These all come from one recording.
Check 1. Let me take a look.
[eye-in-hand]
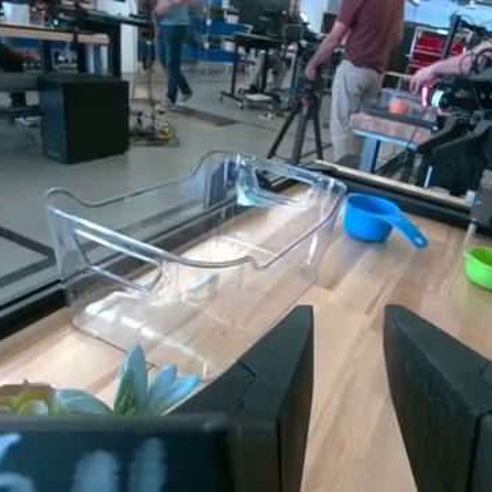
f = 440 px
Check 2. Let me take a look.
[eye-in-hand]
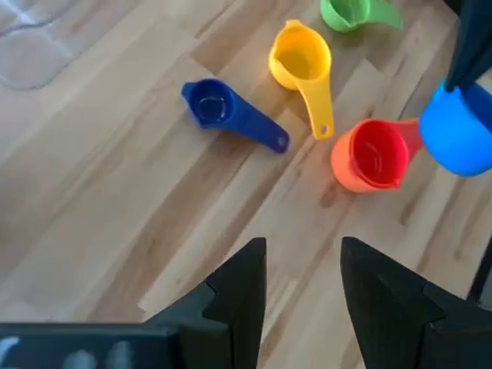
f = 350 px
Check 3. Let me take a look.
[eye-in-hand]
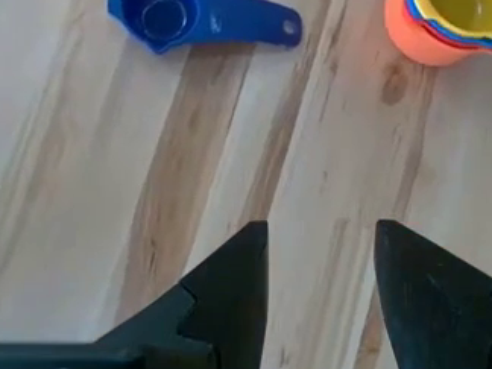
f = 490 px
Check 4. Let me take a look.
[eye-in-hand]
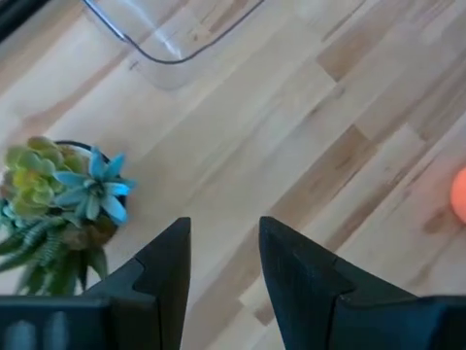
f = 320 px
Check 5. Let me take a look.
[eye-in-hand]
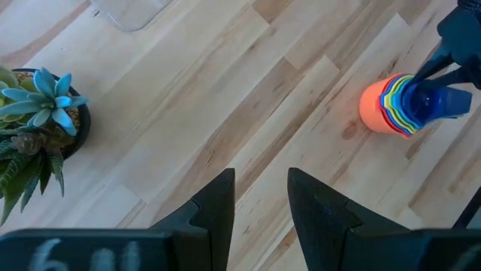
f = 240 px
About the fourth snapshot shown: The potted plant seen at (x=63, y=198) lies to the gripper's left.
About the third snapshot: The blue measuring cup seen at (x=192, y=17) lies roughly 27 cm from the fingertips.
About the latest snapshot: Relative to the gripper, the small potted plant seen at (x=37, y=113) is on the left.
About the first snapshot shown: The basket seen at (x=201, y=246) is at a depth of 53 cm.
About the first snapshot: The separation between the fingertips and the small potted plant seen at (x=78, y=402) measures 13 cm.
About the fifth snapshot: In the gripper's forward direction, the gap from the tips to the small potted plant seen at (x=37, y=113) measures 11 cm.
